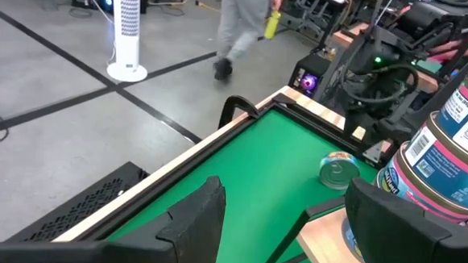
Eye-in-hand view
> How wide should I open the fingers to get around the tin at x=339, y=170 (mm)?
Roughly 83mm.
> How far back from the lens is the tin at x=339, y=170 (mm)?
I'd say 582mm.
